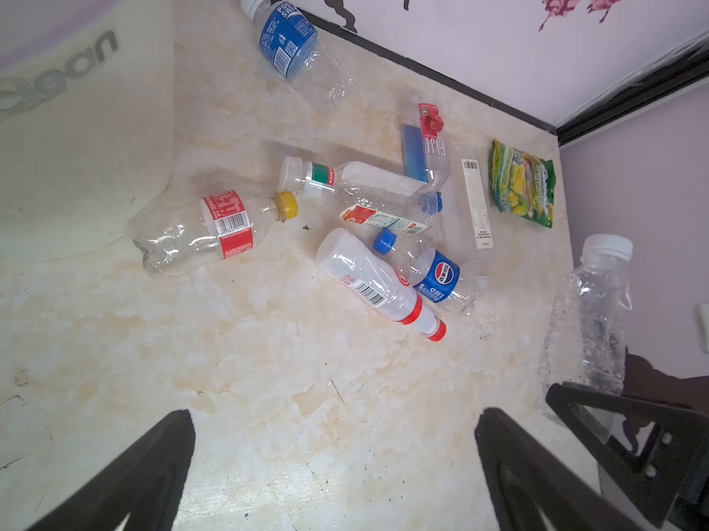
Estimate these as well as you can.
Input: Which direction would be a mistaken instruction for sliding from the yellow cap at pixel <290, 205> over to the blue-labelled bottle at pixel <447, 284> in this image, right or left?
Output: left
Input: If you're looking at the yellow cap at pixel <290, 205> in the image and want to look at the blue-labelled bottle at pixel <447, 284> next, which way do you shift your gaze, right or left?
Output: right
